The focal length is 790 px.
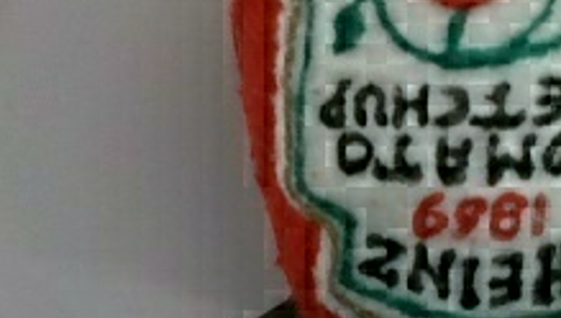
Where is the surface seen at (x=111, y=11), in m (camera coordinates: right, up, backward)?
(-0.038, 0.033, -0.181)

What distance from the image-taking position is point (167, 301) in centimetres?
18.3

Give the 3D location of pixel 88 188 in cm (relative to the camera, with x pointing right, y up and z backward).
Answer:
(-4.4, -0.7, -18.2)

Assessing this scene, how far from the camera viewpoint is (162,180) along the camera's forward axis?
182 millimetres

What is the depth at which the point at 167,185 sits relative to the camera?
0.598ft

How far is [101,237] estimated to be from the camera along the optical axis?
18.2 cm

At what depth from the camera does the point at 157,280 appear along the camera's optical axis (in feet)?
0.600

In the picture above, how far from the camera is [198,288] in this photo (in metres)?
0.183

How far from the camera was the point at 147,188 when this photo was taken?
18.2 centimetres

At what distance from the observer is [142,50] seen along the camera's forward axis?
18.1 cm

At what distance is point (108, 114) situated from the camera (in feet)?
0.596

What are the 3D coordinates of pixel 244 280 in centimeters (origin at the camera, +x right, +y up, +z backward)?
(-0.8, -2.8, -18.2)
